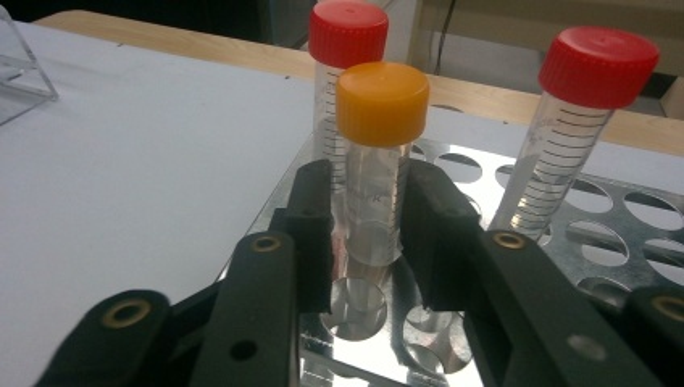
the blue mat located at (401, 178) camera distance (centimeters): not visible
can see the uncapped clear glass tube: no
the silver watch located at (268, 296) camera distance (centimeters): silver watch not found
